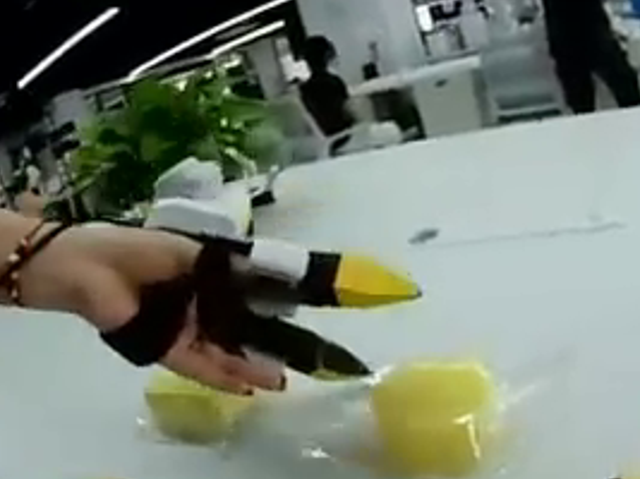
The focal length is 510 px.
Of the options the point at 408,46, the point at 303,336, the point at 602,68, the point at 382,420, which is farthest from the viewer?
the point at 408,46

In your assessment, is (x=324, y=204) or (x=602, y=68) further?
(x=602, y=68)

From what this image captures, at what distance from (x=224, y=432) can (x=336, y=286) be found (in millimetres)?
176

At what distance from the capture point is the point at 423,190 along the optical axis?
819mm

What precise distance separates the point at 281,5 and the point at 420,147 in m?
5.036

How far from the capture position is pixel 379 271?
0.293 m

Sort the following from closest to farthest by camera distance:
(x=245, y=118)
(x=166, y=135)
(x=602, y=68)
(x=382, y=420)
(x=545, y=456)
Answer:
(x=545, y=456) < (x=382, y=420) < (x=166, y=135) < (x=245, y=118) < (x=602, y=68)

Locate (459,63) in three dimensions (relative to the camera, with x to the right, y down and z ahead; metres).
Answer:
(0.890, -1.172, 3.104)

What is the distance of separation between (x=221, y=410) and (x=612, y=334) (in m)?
0.306

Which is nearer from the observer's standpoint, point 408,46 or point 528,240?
point 528,240

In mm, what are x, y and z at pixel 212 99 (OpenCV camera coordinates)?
(-191, -244, 848)

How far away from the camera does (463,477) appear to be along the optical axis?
265mm

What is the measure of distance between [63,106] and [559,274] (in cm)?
651.5

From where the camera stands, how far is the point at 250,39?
5.618 meters

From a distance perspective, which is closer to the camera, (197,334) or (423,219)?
(197,334)

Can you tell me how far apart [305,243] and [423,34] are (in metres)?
5.236

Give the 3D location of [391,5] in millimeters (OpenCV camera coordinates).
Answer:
(714, -2509, 4969)

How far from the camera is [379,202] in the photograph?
2.738ft

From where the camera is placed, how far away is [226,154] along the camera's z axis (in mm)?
844

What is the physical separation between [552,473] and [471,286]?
25.1cm

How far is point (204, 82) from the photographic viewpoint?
2.795 ft

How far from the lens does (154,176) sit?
81.0 centimetres

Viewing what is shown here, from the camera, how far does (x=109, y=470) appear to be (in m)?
0.384
